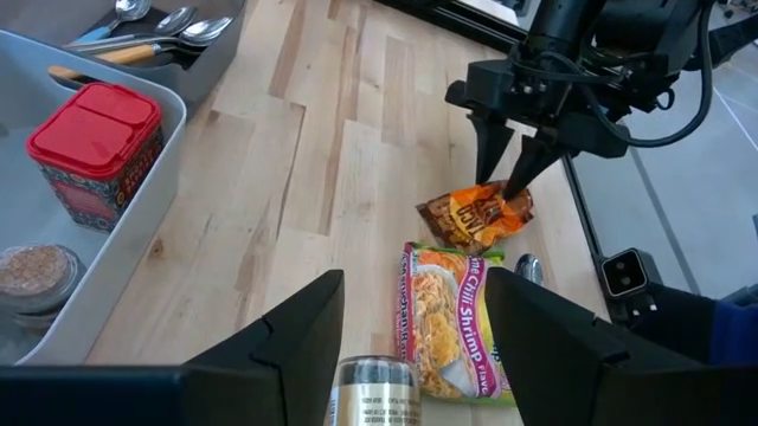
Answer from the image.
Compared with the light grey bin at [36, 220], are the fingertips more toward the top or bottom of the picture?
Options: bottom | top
bottom
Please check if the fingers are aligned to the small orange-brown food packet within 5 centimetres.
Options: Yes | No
No
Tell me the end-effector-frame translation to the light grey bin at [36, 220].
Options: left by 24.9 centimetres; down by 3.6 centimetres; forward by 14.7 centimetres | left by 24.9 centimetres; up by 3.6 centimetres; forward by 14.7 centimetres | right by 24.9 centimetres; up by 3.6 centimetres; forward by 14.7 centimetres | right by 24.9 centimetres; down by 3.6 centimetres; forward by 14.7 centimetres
left by 24.9 centimetres; down by 3.6 centimetres; forward by 14.7 centimetres
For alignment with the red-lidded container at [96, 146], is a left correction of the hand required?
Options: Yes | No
Yes
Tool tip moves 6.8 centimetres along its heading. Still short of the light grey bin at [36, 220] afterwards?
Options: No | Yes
Yes
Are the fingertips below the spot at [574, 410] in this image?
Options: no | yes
no
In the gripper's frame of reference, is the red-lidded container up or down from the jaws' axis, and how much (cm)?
up by 1.9 centimetres
